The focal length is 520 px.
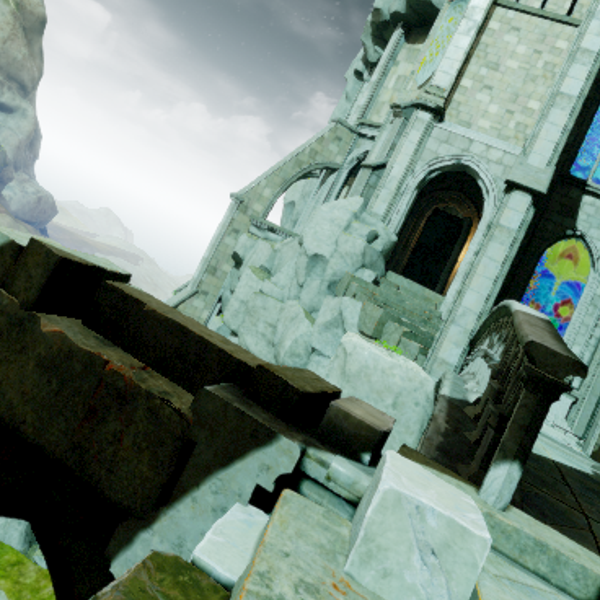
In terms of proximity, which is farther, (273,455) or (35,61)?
(35,61)

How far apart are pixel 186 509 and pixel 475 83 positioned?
19.0 m

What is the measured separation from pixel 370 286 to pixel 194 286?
10.7 meters

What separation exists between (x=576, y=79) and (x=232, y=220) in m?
16.3

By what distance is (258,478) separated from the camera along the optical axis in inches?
127

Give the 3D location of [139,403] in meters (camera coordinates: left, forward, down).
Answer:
(1.03, 3.55, 0.64)

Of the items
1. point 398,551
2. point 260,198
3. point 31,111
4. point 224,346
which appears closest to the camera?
point 398,551

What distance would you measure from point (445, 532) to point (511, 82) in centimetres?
1919

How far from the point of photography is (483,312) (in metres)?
12.1

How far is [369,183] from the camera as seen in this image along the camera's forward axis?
62.3 ft

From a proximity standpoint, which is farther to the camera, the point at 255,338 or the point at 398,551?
the point at 255,338

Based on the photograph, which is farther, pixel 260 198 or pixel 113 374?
pixel 260 198

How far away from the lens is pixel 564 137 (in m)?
12.2

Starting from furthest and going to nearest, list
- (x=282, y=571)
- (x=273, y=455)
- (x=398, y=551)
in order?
1. (x=273, y=455)
2. (x=398, y=551)
3. (x=282, y=571)

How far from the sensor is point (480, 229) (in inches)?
699

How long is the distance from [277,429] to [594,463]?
1044 cm

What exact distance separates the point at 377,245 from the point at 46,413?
1517 centimetres

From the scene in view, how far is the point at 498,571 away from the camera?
271cm

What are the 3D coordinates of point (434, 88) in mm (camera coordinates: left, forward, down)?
(-4965, 18092, -7787)

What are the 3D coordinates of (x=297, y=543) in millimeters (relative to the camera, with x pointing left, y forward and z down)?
(5, 2595, 1088)

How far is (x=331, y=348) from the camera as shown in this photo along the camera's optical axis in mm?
15967

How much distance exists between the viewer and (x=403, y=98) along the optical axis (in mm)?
19787

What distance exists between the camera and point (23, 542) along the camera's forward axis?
53.6ft
